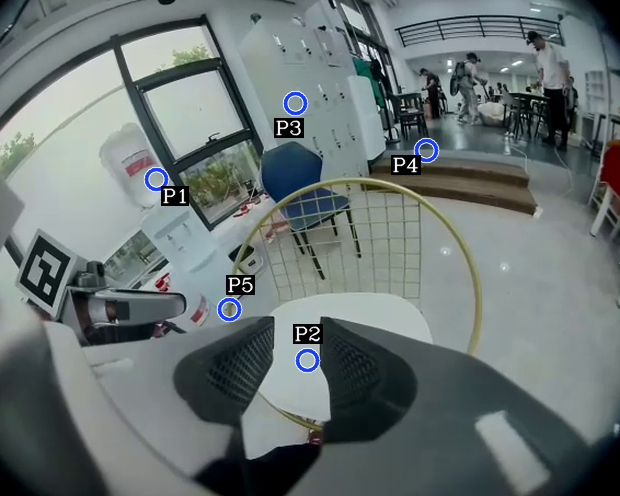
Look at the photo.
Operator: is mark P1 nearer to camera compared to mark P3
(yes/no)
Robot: Yes.
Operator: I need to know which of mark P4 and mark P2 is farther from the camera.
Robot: Mark P4.
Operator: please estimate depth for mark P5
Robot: Approx. 385 mm.
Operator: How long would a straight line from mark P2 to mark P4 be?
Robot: Approx. 2342 mm.
